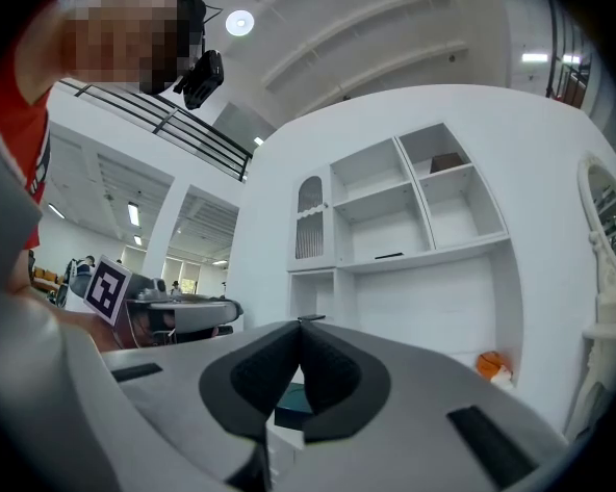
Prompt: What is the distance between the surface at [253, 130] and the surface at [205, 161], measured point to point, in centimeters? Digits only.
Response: 165.7

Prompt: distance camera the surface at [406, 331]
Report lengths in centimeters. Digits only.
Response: 60.8

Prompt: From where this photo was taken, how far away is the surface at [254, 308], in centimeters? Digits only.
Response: 127.2

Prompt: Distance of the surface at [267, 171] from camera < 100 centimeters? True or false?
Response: false

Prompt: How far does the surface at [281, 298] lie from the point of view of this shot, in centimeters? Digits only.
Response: 111.9

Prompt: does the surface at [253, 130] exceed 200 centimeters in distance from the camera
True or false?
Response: true

